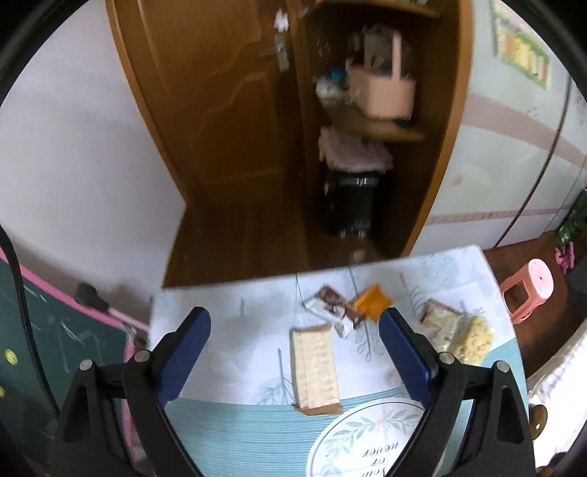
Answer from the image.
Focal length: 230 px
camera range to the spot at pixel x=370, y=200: 1.002 m.
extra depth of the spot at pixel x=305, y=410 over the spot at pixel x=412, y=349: 0.168 m.
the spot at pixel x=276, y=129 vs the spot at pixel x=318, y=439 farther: The spot at pixel x=276, y=129.
